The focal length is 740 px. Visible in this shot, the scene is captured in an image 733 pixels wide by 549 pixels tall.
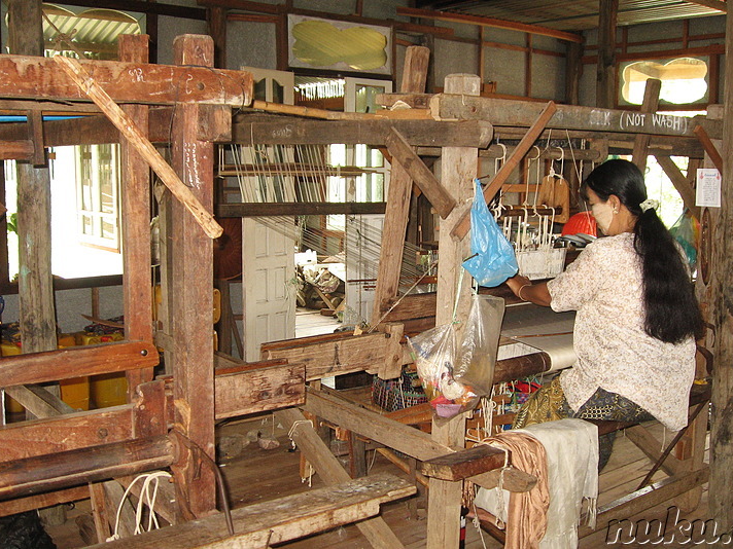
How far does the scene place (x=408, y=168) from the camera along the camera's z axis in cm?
307

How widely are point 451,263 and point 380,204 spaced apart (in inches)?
143

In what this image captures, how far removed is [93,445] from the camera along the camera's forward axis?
88.4 inches

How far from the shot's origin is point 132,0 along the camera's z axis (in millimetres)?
6770

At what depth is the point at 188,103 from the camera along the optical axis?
219 cm

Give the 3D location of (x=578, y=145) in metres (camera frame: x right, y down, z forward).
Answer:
(1.64, -1.00, 5.70)

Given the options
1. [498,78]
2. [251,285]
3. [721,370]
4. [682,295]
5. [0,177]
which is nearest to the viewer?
[682,295]

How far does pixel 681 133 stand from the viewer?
4.03m

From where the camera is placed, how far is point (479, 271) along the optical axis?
304 centimetres

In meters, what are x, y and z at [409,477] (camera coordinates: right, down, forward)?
(0.28, 1.33, 4.82)

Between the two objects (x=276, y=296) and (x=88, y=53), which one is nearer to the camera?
(x=88, y=53)

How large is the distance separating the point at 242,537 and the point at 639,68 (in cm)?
959

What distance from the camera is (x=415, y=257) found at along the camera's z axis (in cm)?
624

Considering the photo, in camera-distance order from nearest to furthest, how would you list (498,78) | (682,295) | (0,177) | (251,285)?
(682,295)
(0,177)
(251,285)
(498,78)

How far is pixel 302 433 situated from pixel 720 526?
2.55 m

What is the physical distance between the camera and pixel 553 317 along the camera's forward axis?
177 inches

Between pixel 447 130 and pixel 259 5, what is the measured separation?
5.18 metres

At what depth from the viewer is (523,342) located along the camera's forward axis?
3.83 meters

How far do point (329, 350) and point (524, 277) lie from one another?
101cm

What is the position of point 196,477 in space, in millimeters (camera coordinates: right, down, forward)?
(-531, 634, 2313)

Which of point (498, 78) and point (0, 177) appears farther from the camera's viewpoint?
point (498, 78)

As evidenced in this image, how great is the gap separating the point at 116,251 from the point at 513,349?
4437mm

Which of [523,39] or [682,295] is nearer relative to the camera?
[682,295]
